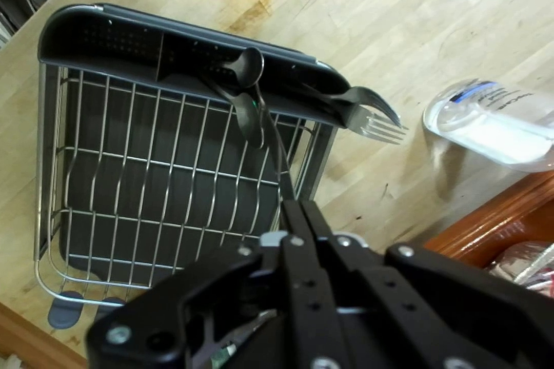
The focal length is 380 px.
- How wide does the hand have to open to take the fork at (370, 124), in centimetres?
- 2.4 centimetres
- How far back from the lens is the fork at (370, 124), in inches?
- 14.6 inches
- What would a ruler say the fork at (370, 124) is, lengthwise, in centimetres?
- 5.7 centimetres
